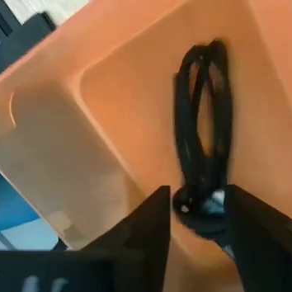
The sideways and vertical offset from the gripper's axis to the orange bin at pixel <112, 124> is 0.047 metres left and 0.011 metres up.
